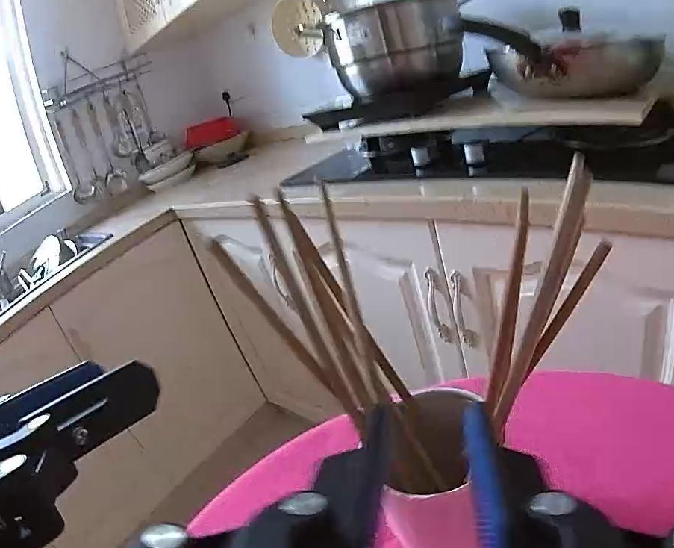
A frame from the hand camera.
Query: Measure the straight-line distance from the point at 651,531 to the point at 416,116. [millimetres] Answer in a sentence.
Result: A string stretched from the point at 651,531 to the point at 416,116 would measure 714 millimeters.
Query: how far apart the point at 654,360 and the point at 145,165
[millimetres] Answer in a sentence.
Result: Between the point at 654,360 and the point at 145,165, the distance is 1667 millimeters.
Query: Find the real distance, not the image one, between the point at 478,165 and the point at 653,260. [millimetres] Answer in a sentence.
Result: The point at 478,165 and the point at 653,260 are 314 millimeters apart.
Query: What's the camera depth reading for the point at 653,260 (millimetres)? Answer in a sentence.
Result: Relative to the camera, the point at 653,260 sits at a depth of 443 millimeters.
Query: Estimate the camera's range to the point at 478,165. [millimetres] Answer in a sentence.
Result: From the lens, the point at 478,165 is about 674 millimeters away.
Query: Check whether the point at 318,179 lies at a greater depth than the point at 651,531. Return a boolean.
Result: True
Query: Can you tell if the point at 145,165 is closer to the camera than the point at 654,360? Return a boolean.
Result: False
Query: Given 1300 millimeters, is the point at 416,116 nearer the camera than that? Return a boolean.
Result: True
